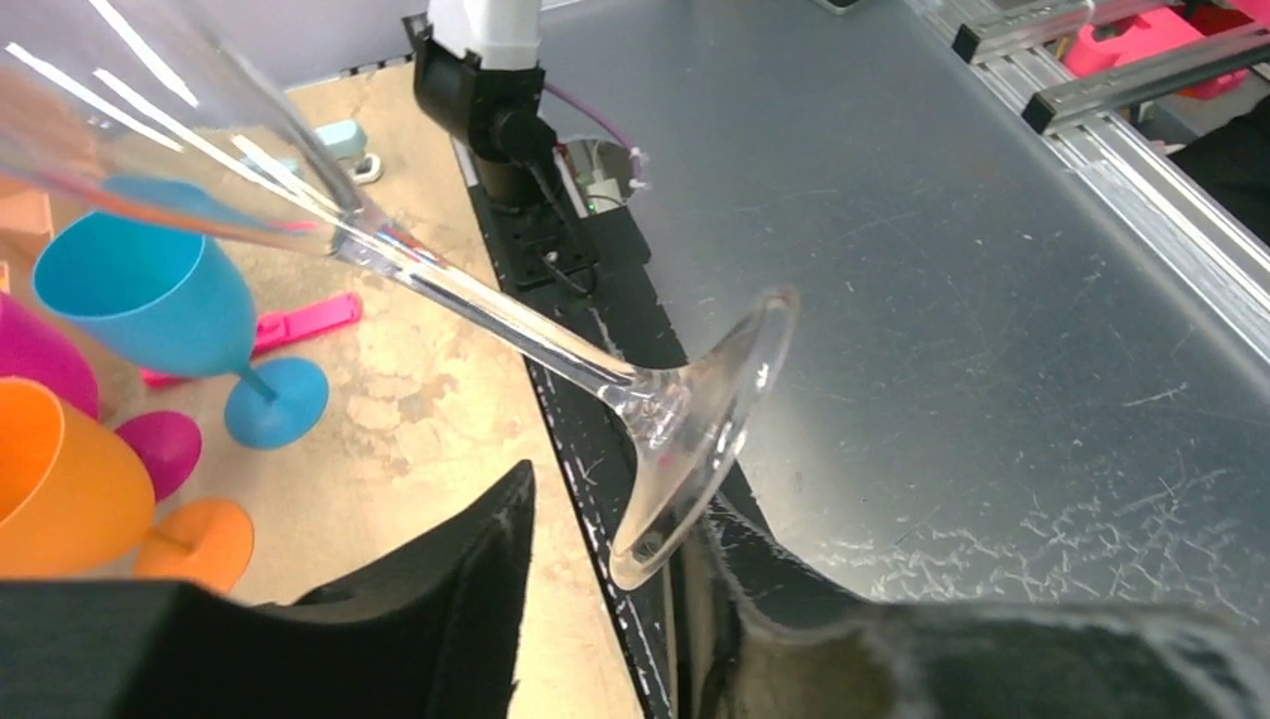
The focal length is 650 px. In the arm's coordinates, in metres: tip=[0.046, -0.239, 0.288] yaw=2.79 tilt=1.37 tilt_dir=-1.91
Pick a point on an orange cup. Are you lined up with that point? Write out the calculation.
Orange cup: pixel (77, 495)
Where the gripper would land, going straight down: (647, 642)
Gap right in the picture ≈ -0.253 m
Gap up in the picture ≈ 0.041 m
Picture right, in the arm's axes = (cos(yaw), sin(yaw)) = (cos(2.79), sin(2.79)) = (-0.939, 0.344)
Picture up, in the arm's axes = (-sin(yaw), cos(yaw)) = (-0.344, -0.939)
Move = gap right × picture right + gap up × picture up = -0.253 × (-0.939, 0.344) + 0.041 × (-0.344, -0.939) = (0.223, -0.126) m
Goal = tip + move = (0.046, -0.239) + (0.223, -0.126) = (0.269, -0.365) m
Distance to move = √(0.223² + (-0.126)²) = 0.256 m
Lined up (within 0.02 m)? 0.256 ≥ 0.02, so no
